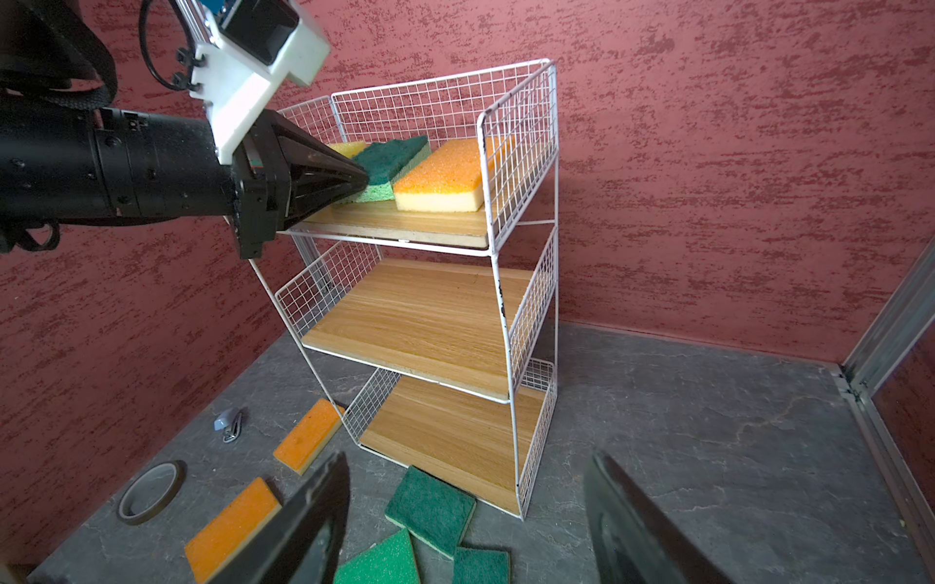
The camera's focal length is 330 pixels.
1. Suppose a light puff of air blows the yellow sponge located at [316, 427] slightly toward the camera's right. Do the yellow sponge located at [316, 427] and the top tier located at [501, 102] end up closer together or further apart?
Closer together
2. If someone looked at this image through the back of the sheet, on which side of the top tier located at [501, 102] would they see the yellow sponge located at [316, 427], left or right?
Right
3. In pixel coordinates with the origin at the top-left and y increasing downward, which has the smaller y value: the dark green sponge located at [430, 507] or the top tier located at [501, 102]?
The top tier
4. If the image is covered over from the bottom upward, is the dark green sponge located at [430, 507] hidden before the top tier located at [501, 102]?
Yes
